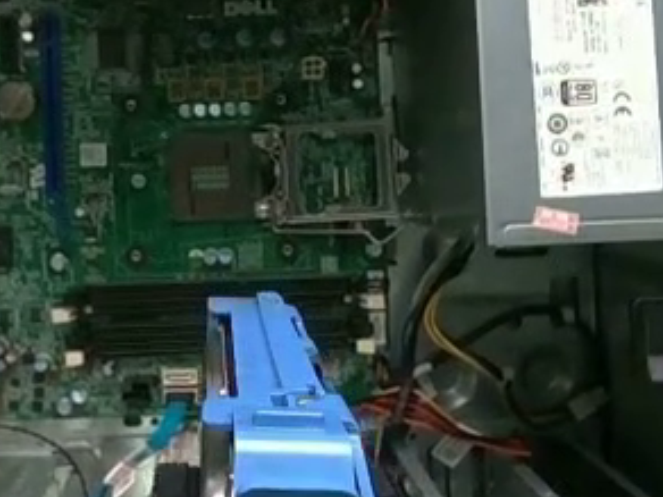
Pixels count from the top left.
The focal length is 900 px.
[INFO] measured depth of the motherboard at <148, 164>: 437mm
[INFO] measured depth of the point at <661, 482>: 407mm
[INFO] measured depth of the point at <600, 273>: 474mm
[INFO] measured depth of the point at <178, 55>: 433mm
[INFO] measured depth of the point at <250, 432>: 139mm
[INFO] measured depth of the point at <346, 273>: 453mm
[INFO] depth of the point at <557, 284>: 477mm
